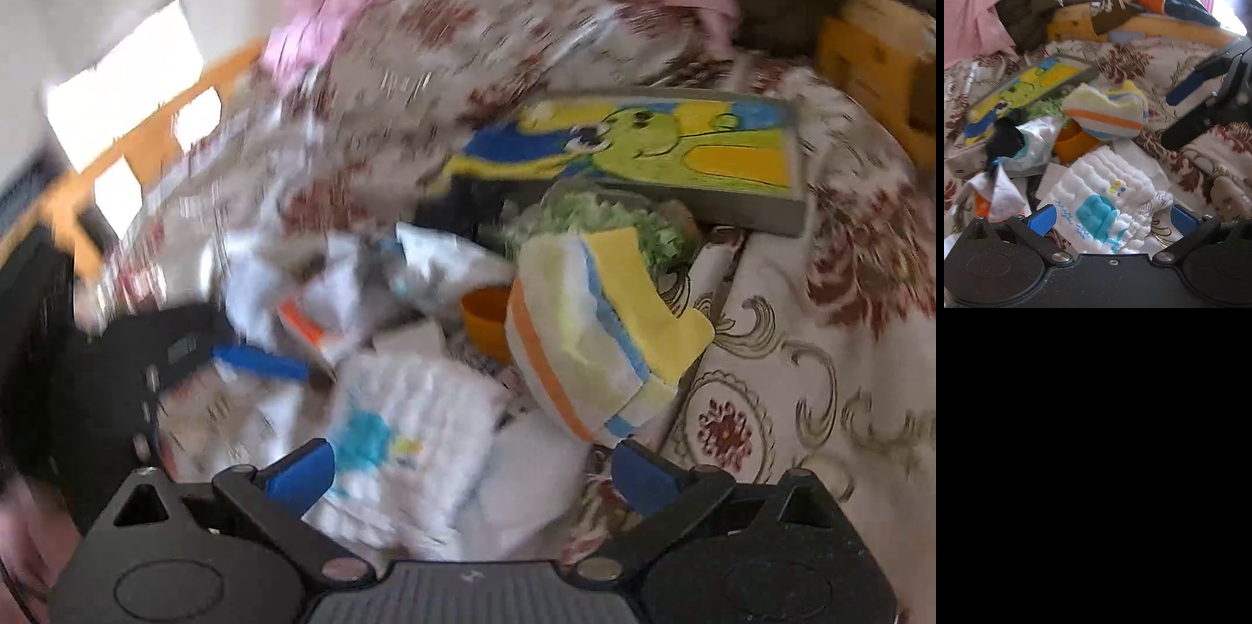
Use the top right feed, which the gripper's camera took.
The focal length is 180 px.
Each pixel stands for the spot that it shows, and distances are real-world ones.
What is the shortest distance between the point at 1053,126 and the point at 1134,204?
5.39 inches

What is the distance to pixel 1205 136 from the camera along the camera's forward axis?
0.868ft

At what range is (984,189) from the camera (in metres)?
0.179

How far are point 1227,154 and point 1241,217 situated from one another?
0.128 m

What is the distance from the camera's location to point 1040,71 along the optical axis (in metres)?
0.517

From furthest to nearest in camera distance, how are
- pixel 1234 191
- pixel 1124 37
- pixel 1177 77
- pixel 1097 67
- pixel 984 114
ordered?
pixel 1124 37 → pixel 984 114 → pixel 1097 67 → pixel 1177 77 → pixel 1234 191

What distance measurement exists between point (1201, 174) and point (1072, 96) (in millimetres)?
209

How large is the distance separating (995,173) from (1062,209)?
0.101m

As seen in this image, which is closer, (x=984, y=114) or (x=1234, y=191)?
(x=1234, y=191)

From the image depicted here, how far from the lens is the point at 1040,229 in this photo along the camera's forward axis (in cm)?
10.7

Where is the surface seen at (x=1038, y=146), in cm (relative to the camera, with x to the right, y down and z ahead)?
(-7.0, -0.9, 20.0)

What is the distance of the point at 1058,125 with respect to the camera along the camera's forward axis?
225mm

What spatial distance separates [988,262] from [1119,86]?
41.7 centimetres

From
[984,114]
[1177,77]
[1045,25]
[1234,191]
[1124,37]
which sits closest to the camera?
[1234,191]

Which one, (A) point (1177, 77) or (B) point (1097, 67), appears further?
(B) point (1097, 67)

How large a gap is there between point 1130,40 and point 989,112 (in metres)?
0.488

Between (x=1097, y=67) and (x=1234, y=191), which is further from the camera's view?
(x=1097, y=67)

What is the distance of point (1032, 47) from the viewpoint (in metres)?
0.662

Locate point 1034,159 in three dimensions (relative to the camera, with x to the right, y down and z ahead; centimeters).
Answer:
(-7.6, 0.5, 20.2)

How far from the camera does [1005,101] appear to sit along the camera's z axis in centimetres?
45.2

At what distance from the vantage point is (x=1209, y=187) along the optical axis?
0.206 meters

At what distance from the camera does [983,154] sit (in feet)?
0.768

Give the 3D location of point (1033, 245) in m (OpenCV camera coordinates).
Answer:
(-0.028, 0.039, 0.065)
